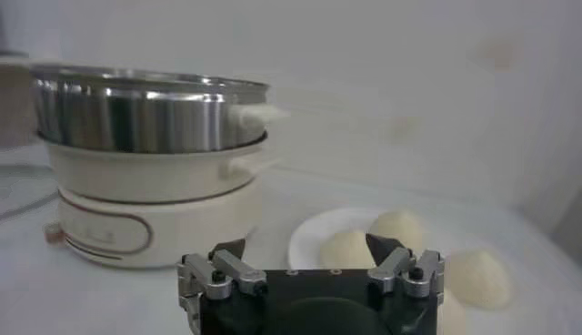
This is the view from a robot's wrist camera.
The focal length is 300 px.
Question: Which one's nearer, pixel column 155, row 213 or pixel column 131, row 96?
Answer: pixel column 131, row 96

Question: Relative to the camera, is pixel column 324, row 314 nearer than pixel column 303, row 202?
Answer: Yes.

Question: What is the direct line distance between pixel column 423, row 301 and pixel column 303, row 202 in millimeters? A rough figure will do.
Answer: 473

